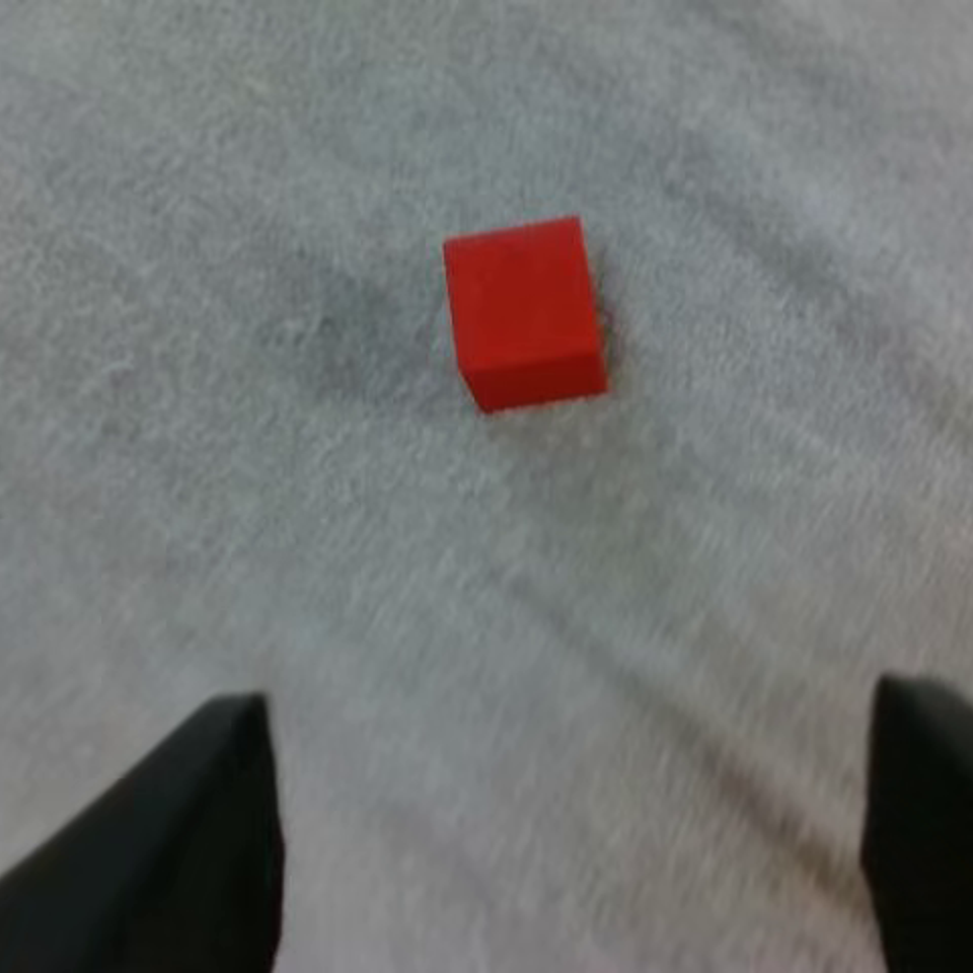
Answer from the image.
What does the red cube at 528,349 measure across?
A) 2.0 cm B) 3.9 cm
B
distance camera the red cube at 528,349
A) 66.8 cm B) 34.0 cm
B
